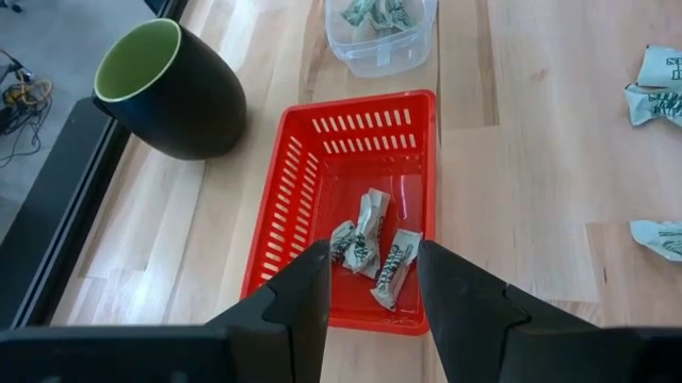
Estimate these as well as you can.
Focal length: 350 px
- the surface at 204,222 vs the surface at 82,64 farther: The surface at 82,64.
- farther from lens, the surface at 581,140 or the surface at 499,69: The surface at 499,69.
- true distance the surface at 652,131 to the surface at 499,69: 11 cm.
- nearer item, the surface at 488,15 vs the surface at 299,330: The surface at 299,330.
- estimated 3D distance, the surface at 299,330 to the surface at 204,222: 28 cm.
